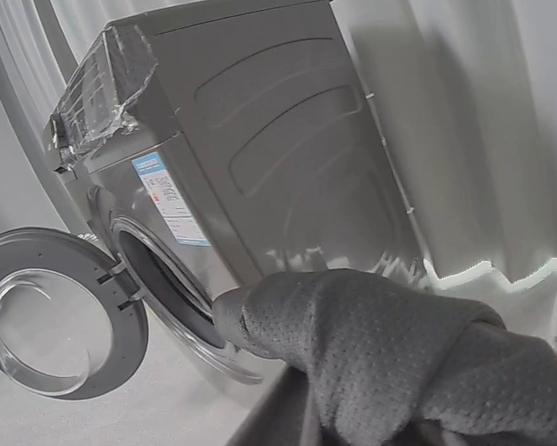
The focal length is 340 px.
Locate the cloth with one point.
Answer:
(402, 364)

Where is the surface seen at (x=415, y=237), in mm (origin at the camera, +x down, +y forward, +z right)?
(35, 669, 280)

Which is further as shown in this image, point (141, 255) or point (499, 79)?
point (141, 255)

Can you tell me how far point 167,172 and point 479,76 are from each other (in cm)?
59.1

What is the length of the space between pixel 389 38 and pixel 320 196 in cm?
44.3

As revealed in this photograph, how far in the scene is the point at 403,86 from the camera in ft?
2.247

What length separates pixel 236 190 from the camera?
1.220ft

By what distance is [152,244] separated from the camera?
1.657 ft

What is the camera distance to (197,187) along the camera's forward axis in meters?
0.340

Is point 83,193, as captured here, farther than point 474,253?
No

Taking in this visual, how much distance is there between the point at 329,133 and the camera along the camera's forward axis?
0.484 metres

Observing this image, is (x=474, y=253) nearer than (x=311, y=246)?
No

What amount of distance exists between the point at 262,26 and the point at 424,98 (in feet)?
1.532

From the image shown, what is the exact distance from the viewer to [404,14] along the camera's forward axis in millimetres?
615

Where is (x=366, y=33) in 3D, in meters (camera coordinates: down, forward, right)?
(-0.408, 0.641, 0.183)

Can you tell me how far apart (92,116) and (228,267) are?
0.232m

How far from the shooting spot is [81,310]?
745mm

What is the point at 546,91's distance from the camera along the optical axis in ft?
1.725
